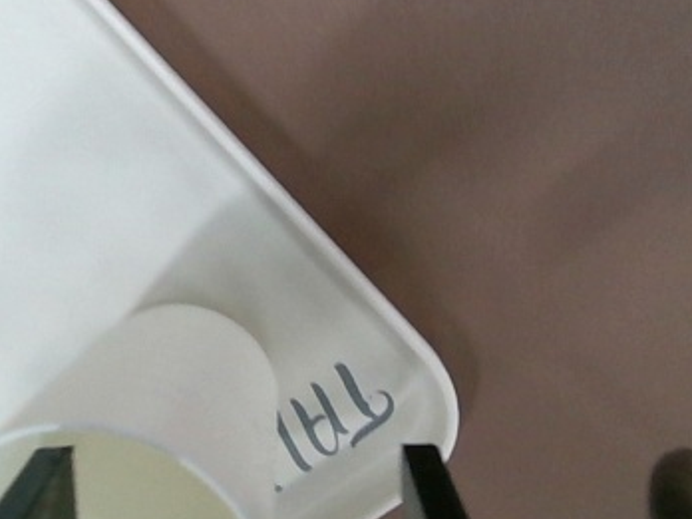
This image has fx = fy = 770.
### How far forward is the printed lettering near [335, 422], measured from the fingertips along where the gripper points? A rough figure will do.
7 centimetres.

### How far to the side of the end effector does the printed lettering near [335, 422] lie? A rough figure will do.
3 centimetres right.

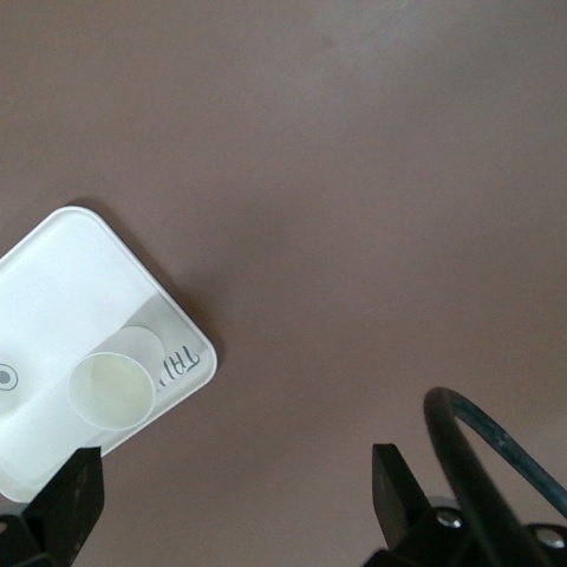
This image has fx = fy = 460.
### How far forward is the tray near [41, 307], measured from the fingertips along where the gripper points? A rough figure will do.
29 centimetres.

### How far to the side of the end effector does the tray near [41, 307] lie? A rough figure will do.
21 centimetres left.

